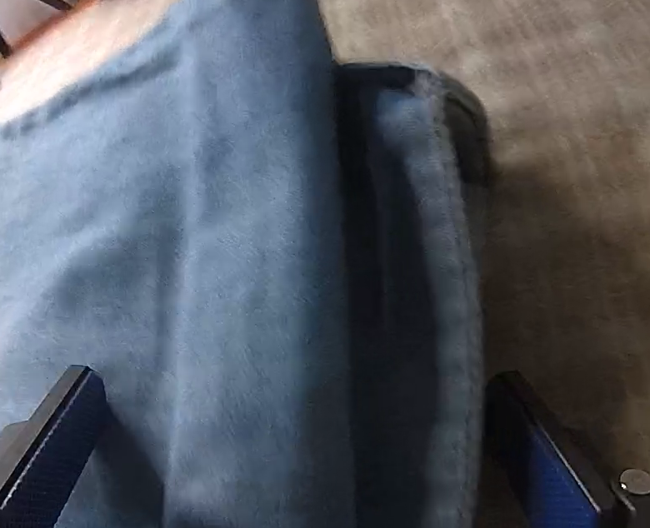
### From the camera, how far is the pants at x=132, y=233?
5.3 inches.

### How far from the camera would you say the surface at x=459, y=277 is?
4.0 inches.

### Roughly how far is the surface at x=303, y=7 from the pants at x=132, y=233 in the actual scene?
3.1 inches.

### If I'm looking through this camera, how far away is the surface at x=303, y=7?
5.2 inches.

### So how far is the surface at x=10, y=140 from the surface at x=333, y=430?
7.9 inches.

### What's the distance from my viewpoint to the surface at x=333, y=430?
3.7 inches.

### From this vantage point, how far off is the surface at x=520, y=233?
5.4 inches.

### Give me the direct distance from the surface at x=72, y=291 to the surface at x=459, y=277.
4.1 inches.

